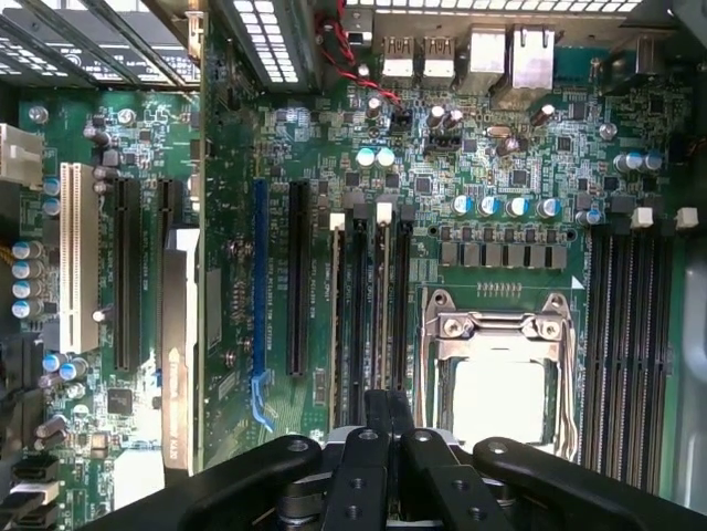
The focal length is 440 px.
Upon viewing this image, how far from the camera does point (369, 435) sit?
0.111 metres

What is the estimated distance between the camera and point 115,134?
20.5 cm

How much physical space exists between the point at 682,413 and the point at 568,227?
10.6cm

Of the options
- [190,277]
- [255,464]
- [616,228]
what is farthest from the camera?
[616,228]

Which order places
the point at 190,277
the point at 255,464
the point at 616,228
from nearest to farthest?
the point at 255,464 < the point at 190,277 < the point at 616,228

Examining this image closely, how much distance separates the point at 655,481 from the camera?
21.0 centimetres

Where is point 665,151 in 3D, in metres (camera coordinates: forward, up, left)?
(0.206, 0.057, -0.150)

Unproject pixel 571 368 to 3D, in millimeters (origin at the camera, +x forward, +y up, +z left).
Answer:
(205, -47, -104)

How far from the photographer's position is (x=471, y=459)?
4.03 inches

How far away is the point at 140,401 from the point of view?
21.1 centimetres

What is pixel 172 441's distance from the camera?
0.459ft

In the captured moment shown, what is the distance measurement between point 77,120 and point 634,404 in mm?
300

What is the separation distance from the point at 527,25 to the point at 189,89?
0.495 feet

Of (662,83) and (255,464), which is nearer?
(255,464)

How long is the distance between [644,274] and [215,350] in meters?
0.196

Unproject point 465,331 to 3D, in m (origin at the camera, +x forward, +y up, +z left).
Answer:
(0.204, -0.029, -0.053)

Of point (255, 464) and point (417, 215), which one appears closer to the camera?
point (255, 464)

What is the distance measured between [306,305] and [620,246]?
0.495ft

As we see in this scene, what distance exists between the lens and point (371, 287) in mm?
205

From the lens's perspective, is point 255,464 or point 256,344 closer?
point 255,464

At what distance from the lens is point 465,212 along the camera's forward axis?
0.206 m

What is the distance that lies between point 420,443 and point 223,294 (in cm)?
8.7

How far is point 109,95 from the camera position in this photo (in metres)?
0.205
